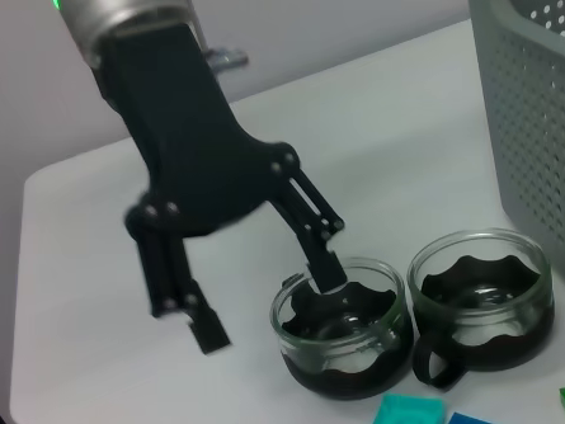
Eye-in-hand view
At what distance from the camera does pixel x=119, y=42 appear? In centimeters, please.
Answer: 35.6 cm
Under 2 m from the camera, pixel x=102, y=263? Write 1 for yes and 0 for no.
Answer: 1
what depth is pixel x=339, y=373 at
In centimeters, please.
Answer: 40.6 cm
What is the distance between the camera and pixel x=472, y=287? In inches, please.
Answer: 17.6 in
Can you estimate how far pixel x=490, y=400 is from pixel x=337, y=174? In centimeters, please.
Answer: 29.2 cm
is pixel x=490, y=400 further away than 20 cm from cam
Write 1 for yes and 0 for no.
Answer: 1
